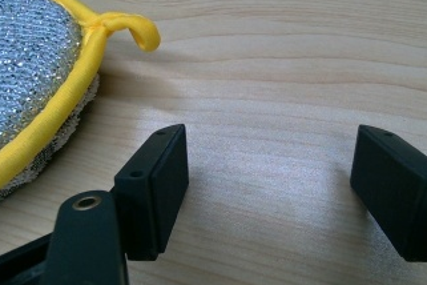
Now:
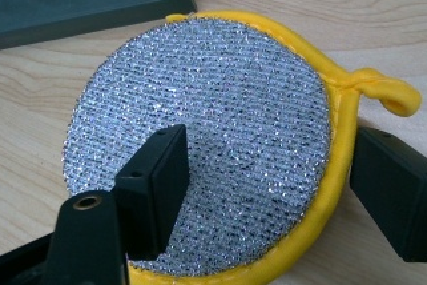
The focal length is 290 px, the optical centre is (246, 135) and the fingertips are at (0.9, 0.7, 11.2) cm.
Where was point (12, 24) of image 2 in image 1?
out of view
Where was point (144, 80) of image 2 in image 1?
out of view
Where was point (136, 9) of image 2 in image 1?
out of view
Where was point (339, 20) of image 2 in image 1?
[135, 1]
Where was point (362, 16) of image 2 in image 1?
out of view
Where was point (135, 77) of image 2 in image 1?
out of view
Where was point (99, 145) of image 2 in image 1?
out of view
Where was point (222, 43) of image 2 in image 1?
out of view
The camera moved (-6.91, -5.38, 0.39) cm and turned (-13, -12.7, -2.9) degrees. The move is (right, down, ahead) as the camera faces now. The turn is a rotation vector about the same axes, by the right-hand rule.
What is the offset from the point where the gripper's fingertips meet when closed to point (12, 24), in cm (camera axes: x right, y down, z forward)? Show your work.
In image 1: out of view, so can't triangulate
Depth ≈ 16.9 cm
Right of the camera ≈ -13.8 cm
Down from the camera ≈ -6.5 cm
Offset = (right, down, depth) − fingertips = (-13.8, -6.5, 16.9) − (0.9, 0.7, 11.2) = (-14.7, -7.2, 5.7) cm
Is that point where the fingertips would close? no
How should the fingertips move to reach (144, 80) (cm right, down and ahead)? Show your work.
In image 1: out of view, so can't triangulate
Depth ≈ 12.1 cm
Right of the camera = (x − centre x) × depth ÷ focal length = (144 − 246) × 12.1 ÷ 290 = -4.3 cm
Down from the camera = (y − centre y) × depth ÷ focal length = (80 − 135) × 12.1 ÷ 290 = -2.3 cm
Offset = (right, down, depth) − fingertips = (-4.3, -2.3, 12.1) − (0.9, 0.7, 11.2) = (-5.2, -3.0, 0.9) cm
Is that point where the fingertips would close? no
